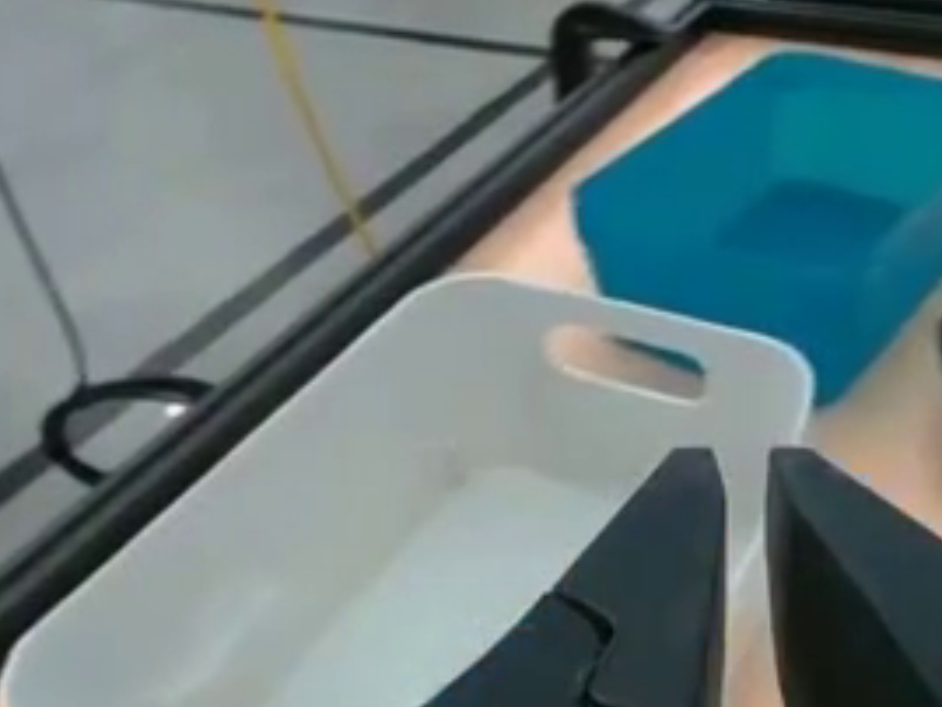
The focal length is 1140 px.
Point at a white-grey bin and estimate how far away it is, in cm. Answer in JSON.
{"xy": [446, 519], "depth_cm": 38.8}
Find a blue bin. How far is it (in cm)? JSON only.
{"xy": [803, 204], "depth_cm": 56.1}
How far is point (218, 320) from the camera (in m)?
2.07
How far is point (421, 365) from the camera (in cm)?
37.3
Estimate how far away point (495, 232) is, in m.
0.56
